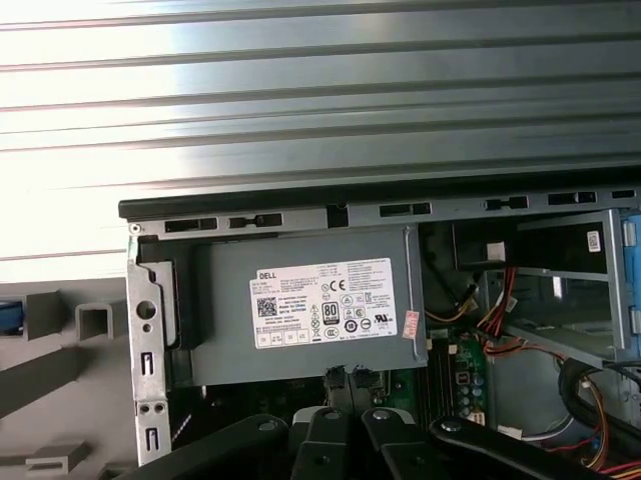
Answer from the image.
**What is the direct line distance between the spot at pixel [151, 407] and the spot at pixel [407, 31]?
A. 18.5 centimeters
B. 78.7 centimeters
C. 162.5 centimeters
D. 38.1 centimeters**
D.

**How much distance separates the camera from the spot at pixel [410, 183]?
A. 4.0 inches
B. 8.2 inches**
B.

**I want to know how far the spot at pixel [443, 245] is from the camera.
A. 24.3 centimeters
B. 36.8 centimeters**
B.

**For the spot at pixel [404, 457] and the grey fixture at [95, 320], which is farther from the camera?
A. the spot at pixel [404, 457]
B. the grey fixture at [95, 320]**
B.

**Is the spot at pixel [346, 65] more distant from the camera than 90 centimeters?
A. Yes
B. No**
B.

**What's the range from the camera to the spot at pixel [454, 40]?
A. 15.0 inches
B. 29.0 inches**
A.

